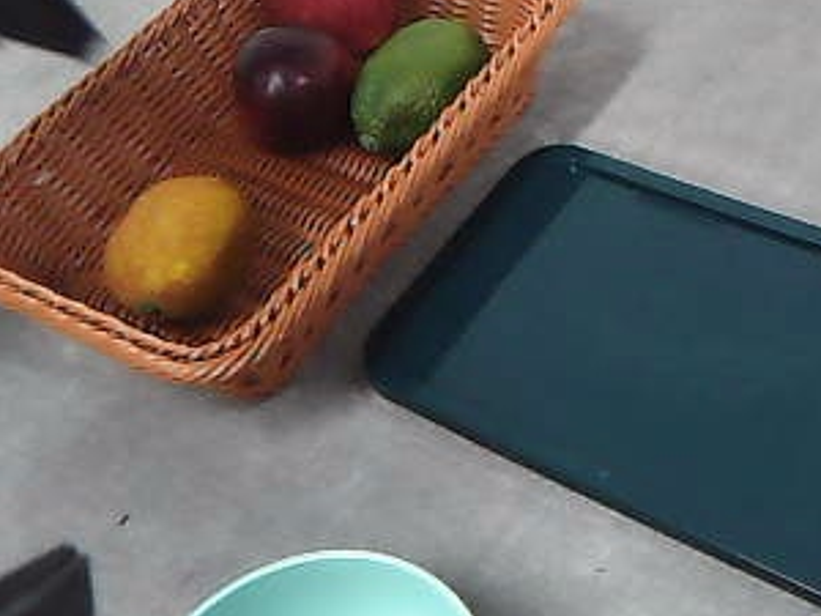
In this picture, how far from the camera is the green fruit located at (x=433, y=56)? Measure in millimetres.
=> 579 millimetres
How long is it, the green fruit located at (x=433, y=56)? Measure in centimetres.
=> 7.3 centimetres
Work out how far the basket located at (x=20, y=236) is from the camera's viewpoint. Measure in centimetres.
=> 57.4 centimetres
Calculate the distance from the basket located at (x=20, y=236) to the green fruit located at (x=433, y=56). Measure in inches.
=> 8.2 inches
